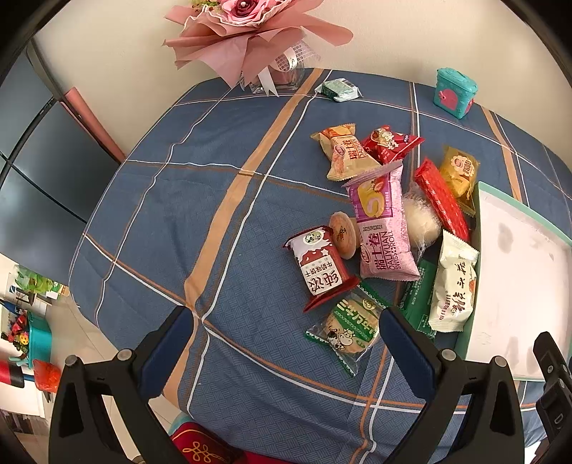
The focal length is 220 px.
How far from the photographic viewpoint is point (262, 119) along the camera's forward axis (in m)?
0.35

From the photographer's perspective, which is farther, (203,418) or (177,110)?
(177,110)

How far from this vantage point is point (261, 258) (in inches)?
9.61

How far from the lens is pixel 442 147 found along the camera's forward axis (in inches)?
9.94

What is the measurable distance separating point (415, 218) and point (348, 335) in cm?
12.3

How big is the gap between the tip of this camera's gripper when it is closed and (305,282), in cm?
9.6

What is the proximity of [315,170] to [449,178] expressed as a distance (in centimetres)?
17.5

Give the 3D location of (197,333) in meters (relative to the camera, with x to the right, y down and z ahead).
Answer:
(-0.100, 0.101, 0.221)

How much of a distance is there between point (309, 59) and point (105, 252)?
0.63 meters

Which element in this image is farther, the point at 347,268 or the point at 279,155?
the point at 279,155

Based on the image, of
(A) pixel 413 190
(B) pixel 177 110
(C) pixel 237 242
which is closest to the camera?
(A) pixel 413 190

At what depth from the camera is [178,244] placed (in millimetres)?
277

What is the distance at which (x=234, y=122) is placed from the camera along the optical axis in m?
0.37

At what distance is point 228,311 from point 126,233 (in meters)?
0.26

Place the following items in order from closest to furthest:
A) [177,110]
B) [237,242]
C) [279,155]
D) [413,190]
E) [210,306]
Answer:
[413,190], [210,306], [237,242], [279,155], [177,110]

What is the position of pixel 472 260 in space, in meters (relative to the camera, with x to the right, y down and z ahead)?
(0.189, 0.016, 0.161)

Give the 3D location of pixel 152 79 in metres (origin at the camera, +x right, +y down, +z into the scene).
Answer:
(-0.507, -0.640, 0.540)

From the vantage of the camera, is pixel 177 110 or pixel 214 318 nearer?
pixel 214 318

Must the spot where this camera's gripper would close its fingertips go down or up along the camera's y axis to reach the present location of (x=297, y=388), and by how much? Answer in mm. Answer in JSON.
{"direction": "down", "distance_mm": 103}

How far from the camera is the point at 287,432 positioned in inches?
6.29

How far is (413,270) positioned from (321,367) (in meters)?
0.12

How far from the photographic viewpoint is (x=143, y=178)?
0.37 meters

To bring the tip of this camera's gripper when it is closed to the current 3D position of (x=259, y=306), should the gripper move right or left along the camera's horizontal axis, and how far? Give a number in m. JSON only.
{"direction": "left", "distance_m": 0.027}

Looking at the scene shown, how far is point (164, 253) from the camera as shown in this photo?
0.28 meters

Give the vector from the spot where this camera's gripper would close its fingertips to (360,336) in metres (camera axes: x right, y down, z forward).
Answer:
(0.066, 0.045, 0.042)

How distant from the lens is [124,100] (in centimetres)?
66.0

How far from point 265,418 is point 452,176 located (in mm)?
337
